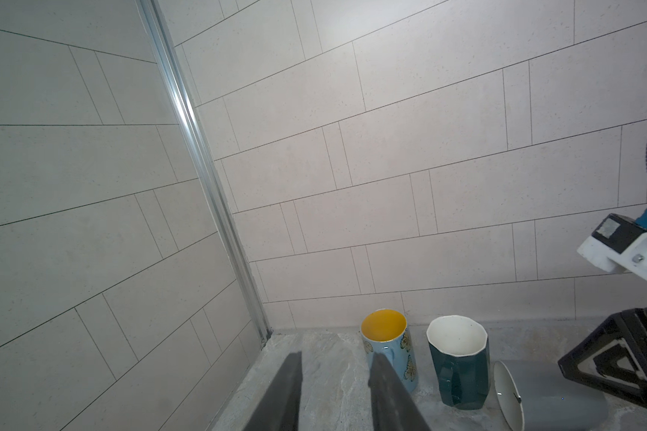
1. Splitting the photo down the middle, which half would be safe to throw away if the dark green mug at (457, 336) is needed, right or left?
left
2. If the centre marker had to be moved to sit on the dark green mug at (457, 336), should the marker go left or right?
right
